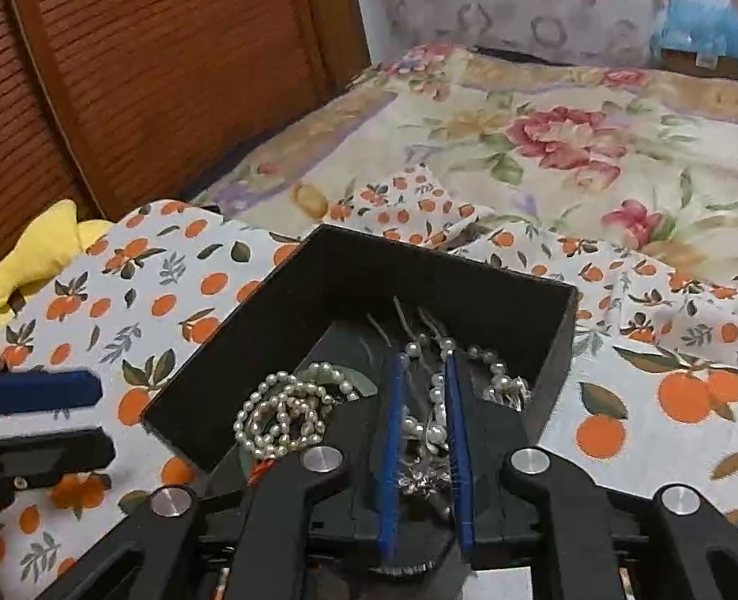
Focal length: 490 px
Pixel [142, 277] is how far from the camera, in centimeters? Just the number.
34.9
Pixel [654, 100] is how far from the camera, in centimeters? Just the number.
91.2
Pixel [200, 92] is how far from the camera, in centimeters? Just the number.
96.2
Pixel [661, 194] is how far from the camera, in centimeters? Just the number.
68.9
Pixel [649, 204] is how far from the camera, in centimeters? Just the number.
68.0
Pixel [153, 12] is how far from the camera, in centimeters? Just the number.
79.3
